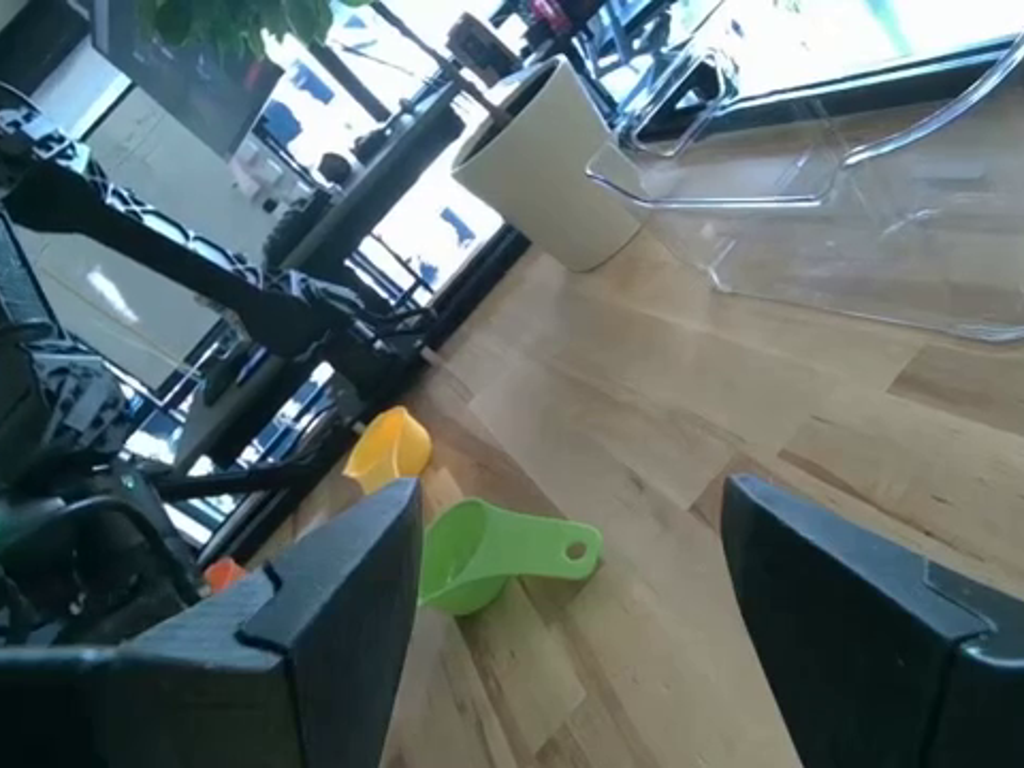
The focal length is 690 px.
Judging by the image, how wide do you think the yellow cup @ <389, 455> is?
A. 3.5 centimeters
B. 7.1 centimeters
C. 14.3 centimeters
D. 28.7 centimeters
Answer:
B
Along the viewing direction, how far away is the green cup @ <489, 542>?
A. 36.7 centimeters
B. 18.5 centimeters
C. 72.9 centimeters
Answer:
A
Say the depth of the plant pot.
A. 52.5 centimeters
B. 32.0 centimeters
Answer:
A
depth of the yellow cup @ <389, 455>
A. 81.6 centimeters
B. 53.6 centimeters
C. 124.4 centimeters
Answer:
B
